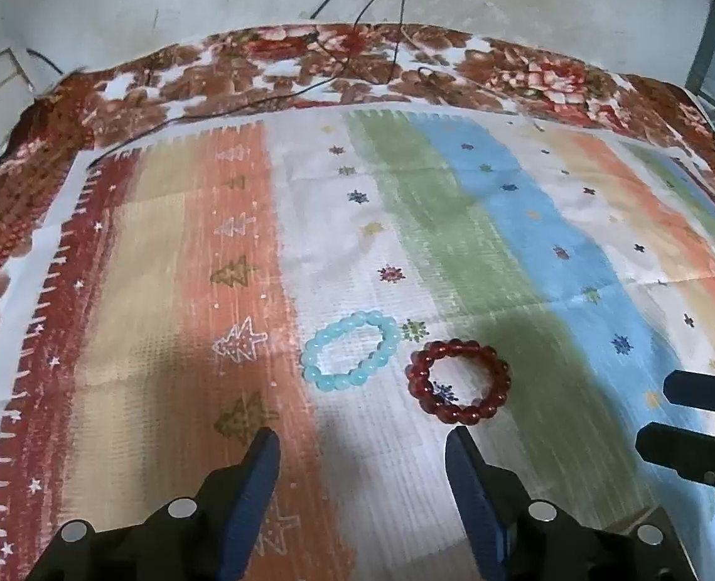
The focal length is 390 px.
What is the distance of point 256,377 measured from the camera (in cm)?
25.3

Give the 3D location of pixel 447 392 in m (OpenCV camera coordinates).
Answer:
(0.062, 0.069, 0.253)

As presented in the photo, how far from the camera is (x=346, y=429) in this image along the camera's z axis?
0.760 ft

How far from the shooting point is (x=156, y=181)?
1.389ft

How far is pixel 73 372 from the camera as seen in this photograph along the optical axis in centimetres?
24.3

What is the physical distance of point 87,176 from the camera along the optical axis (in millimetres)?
440

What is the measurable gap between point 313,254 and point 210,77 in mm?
557

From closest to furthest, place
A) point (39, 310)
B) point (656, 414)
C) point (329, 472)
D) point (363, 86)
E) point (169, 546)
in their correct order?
1. point (169, 546)
2. point (329, 472)
3. point (656, 414)
4. point (39, 310)
5. point (363, 86)

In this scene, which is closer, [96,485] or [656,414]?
[96,485]

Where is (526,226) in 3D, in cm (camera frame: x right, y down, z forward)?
(18.6, -7.5, 39.6)

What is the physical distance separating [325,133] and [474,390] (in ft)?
1.327

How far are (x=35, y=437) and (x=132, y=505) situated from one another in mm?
109

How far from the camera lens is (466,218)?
39.5 centimetres

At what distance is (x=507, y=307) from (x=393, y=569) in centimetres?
22.7

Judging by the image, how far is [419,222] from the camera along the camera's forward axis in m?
0.382

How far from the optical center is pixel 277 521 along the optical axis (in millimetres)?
185

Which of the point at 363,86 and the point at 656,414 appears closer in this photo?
the point at 656,414

